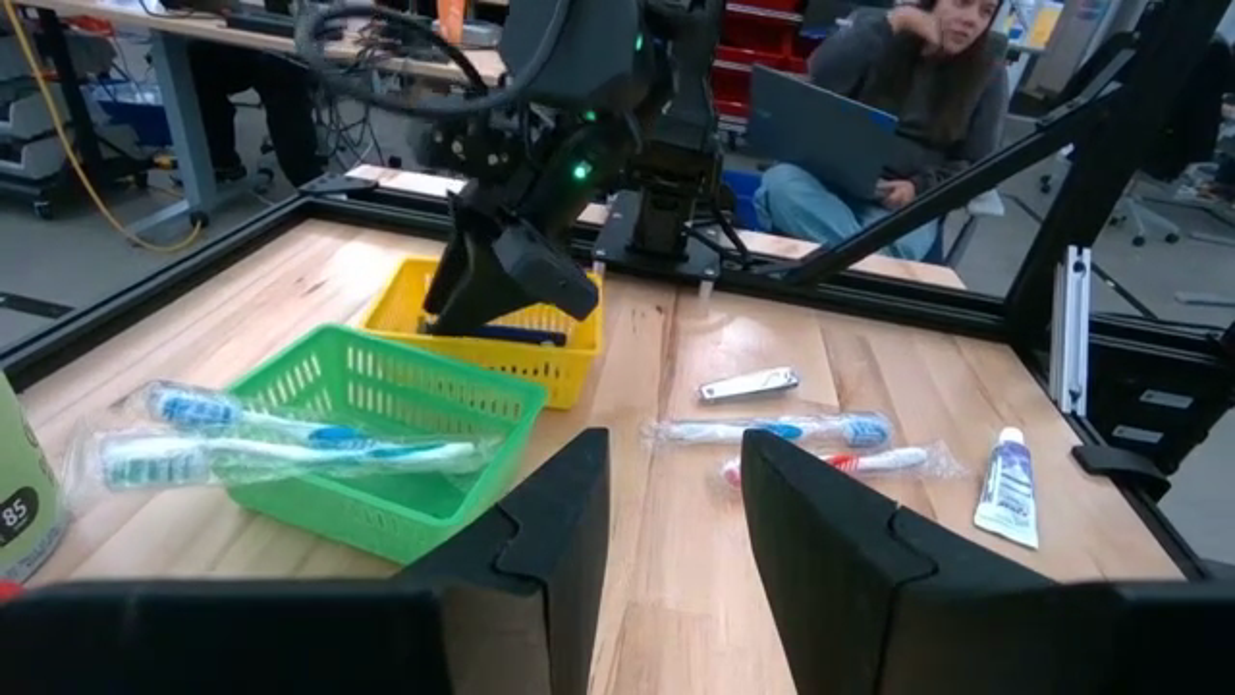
grip width for the toothpaste tube at (x=1006, y=514) (cm): 3
depth at the toothpaste tube at (x=1006, y=514) (cm): 40
the yellow tray z-depth (cm): 41
